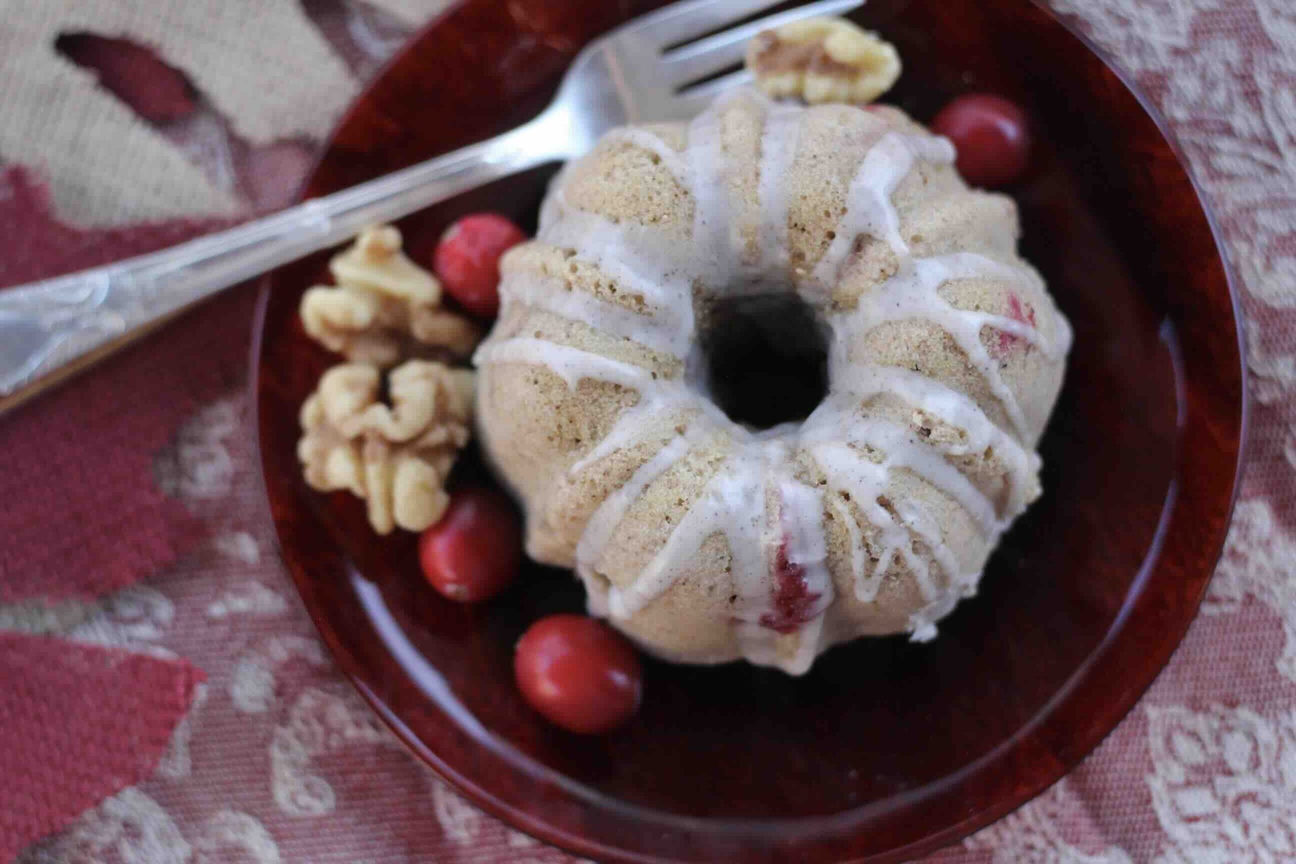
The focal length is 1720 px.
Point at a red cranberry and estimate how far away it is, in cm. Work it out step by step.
Pixel: (578, 674)
Opposite edges: (522, 638), (635, 710)
Size in pixels = √((635 - 522)² + (710 - 638)²) = 134 px
Actual size ≈ 2.0 cm
Distance = focal length × actual size / size in pixels = 1720 × 2.0 / 134 = 25.7 cm
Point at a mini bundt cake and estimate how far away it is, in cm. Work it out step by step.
Pixel: (802, 483)
Opposite edges: (528, 515), (1015, 245)
Size in pixels = √((1015 - 528)² + (515 - 245)²) = 557 px
Actual size ≈ 7.9 cm
Distance = focal length × actual size / size in pixels = 1720 × 7.9 / 557 = 24.4 cm
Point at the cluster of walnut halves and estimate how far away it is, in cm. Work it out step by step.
Pixel: (415, 389)
Opposite edges: (378, 228), (392, 529)
Size in pixels = √((392 - 378)² + (529 - 228)²) = 301 px
Actual size ≈ 4.7 cm
Distance = focal length × actual size / size in pixels = 1720 × 4.7 / 301 = 26.9 cm
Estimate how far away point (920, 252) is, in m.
0.245
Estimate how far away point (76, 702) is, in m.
0.282
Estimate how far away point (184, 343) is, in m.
0.289
